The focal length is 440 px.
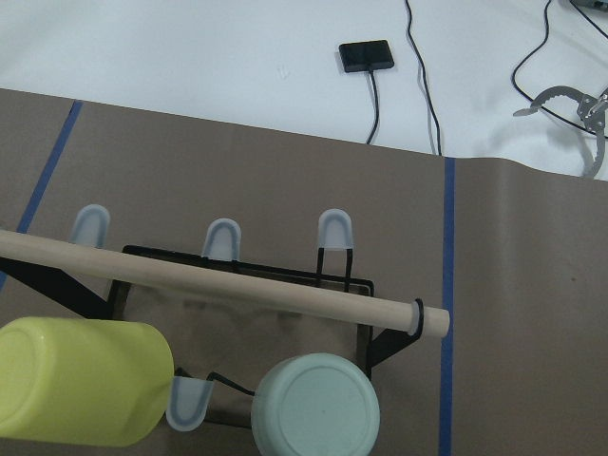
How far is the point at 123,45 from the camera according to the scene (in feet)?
2.110

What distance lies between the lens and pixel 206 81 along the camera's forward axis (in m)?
0.623

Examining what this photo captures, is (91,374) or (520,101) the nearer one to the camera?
(91,374)

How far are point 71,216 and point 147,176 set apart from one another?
0.263ft

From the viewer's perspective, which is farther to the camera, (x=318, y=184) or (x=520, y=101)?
(x=520, y=101)

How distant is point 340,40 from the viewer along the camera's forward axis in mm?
665

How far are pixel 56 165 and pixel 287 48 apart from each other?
1.209 feet

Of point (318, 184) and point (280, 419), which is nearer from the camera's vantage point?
point (280, 419)

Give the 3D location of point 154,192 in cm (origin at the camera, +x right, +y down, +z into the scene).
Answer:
(-14.8, -3.7, 43.7)

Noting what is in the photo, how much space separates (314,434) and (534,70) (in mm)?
655

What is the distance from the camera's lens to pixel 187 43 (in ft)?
2.130

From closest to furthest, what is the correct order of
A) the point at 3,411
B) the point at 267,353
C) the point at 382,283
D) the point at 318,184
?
1. the point at 3,411
2. the point at 267,353
3. the point at 382,283
4. the point at 318,184

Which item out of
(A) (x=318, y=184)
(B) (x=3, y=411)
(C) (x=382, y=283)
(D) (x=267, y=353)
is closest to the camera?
(B) (x=3, y=411)

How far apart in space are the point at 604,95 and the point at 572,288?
1.088 ft

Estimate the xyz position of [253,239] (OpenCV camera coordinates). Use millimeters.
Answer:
(-48, 10, 421)

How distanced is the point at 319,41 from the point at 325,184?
0.320 metres

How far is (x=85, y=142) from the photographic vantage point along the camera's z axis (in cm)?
45.6

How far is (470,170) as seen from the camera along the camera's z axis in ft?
1.497

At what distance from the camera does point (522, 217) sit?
1.441 ft

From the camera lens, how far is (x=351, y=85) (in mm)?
632

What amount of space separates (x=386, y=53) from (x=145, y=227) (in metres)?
0.434

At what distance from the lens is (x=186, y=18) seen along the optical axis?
669 millimetres

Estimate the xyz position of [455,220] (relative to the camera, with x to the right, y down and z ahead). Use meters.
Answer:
(0.150, -0.009, 0.437)
